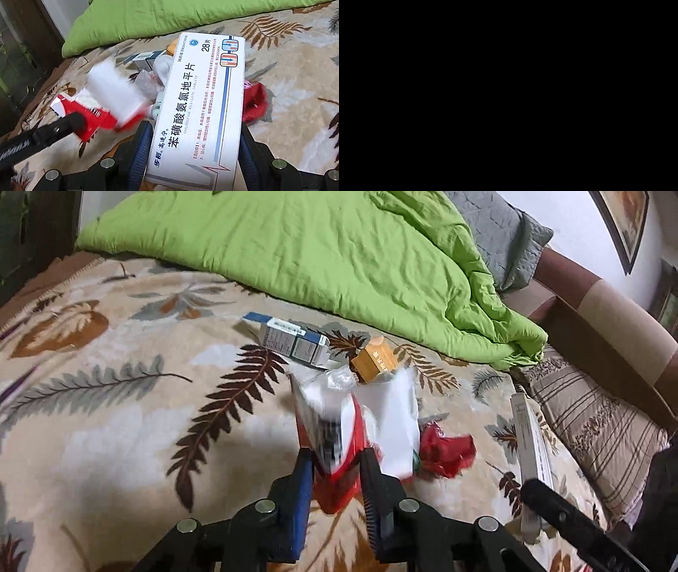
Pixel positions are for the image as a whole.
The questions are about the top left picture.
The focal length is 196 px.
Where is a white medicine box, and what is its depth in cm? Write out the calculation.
Location: (201, 109)
Edges: (160, 106), (241, 118)
Span in pixels = sqrt((241 - 160)**2 + (118 - 106)**2) = 82 px
Physical span ~ 4.7 cm
Distance from the camera = focal length * physical span / span in pixels = 196 * 4.7 / 82 = 11.2 cm
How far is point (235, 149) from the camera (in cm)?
9.5
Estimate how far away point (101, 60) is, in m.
0.557
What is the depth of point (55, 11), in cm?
99.8
